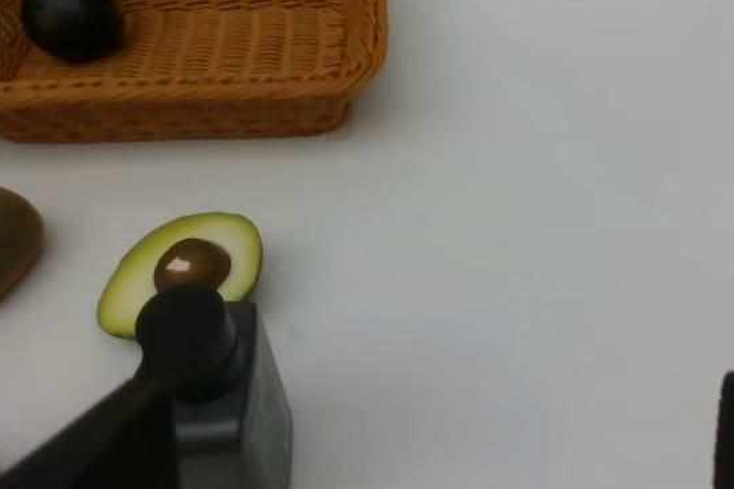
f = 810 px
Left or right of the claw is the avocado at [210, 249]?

Left.

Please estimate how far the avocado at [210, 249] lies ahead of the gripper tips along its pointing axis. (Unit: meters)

About 0.290 m.

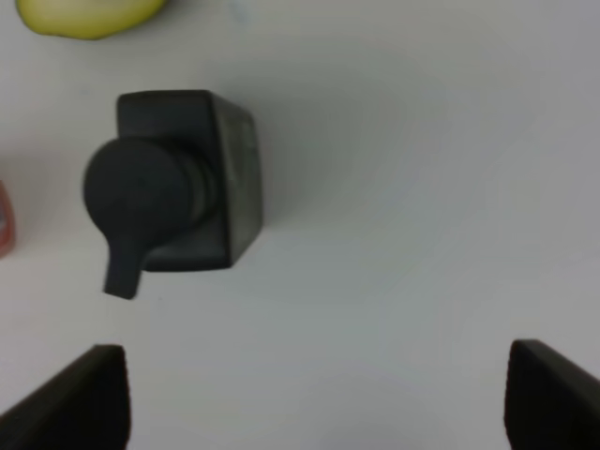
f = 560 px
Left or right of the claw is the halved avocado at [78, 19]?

Left.

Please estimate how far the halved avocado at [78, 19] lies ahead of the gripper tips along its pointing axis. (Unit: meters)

About 0.182 m.

